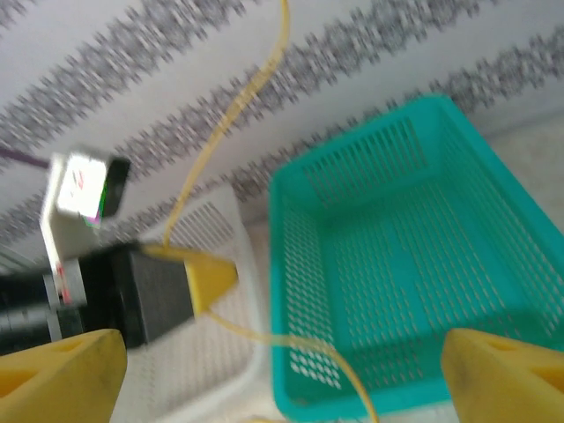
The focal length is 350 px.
**Project the fingertip-to-teal basket near (408,237) vector onto the approach axis: how long is it (centimetres)?**
32.6 centimetres

**Tell me if the teal basket near (408,237) is further right than the fingers. (Y/N)**
Y

